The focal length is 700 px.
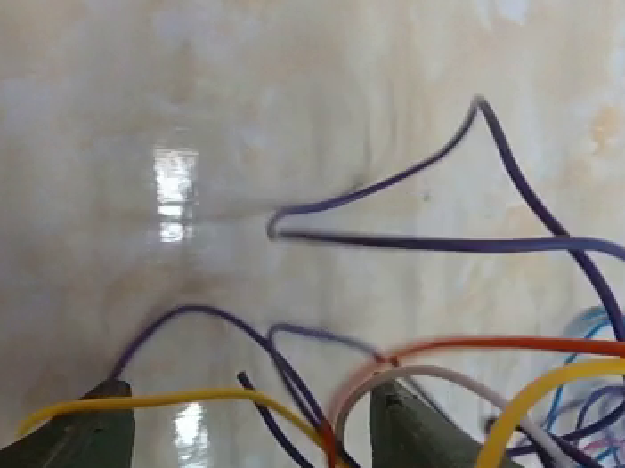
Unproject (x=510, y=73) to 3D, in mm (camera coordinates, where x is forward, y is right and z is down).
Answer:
(207, 55, -44)

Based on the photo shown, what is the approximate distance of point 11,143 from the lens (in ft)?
0.44

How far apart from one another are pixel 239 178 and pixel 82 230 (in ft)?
0.13

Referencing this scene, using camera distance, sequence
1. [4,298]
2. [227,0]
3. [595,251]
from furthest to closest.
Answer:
[595,251]
[227,0]
[4,298]

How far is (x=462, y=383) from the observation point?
0.20 meters

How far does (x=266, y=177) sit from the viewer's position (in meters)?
0.17

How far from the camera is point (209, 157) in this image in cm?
15.7

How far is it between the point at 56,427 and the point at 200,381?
0.06 metres

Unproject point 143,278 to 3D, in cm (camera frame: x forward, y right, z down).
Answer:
(15.0, -3.7, 1.0)

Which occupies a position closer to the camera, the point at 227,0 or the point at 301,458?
the point at 227,0

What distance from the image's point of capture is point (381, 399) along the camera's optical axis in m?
0.13

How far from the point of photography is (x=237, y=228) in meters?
0.16

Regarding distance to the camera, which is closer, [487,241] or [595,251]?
[487,241]

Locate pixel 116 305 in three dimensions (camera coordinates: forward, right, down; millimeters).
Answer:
(147, -42, 15)

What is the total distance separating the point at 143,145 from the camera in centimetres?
14.8

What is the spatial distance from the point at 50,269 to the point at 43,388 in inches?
0.99

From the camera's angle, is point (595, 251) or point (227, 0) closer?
point (227, 0)

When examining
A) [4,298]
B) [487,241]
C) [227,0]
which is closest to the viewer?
[4,298]

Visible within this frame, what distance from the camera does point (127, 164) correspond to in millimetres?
147

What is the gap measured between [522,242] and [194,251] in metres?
0.11

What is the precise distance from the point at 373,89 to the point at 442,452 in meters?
0.10

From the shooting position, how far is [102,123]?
0.470 ft

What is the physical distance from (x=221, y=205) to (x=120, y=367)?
4.3 cm
